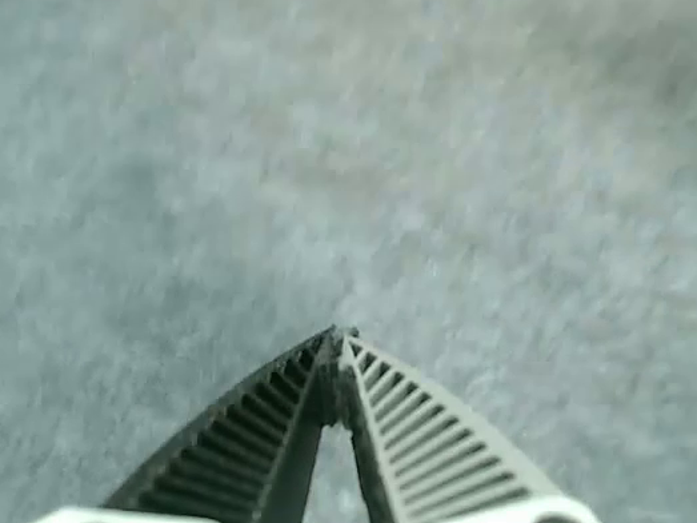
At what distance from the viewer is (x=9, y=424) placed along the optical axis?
7.52 inches

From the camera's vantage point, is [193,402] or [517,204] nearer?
[193,402]

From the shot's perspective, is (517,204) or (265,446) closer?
(265,446)

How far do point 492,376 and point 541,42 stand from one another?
15.3cm

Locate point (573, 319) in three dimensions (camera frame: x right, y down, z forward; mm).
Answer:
(74, 19, 198)

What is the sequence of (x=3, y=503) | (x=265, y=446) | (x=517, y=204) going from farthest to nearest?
(x=517, y=204)
(x=3, y=503)
(x=265, y=446)

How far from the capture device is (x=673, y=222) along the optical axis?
0.700ft

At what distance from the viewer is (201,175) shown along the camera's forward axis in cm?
23.4

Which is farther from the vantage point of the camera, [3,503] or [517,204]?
[517,204]

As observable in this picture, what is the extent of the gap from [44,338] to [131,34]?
145 millimetres

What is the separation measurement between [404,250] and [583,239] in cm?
6.3

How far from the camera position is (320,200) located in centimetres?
22.5

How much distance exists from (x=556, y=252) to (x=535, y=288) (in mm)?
17

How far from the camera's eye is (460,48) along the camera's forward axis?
25.9cm

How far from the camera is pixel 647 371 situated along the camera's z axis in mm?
188

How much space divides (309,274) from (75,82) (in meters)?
0.14

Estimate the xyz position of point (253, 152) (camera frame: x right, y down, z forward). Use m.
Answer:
(-0.037, -0.043, 0.238)

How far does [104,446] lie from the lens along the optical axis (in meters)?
0.19

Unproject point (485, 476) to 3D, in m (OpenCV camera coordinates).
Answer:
(0.019, 0.030, 0.085)

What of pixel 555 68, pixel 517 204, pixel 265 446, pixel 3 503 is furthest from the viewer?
pixel 555 68

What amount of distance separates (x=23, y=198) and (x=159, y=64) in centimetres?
8.0

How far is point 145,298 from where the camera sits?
0.21m

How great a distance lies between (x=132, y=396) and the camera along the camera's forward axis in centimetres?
19.3
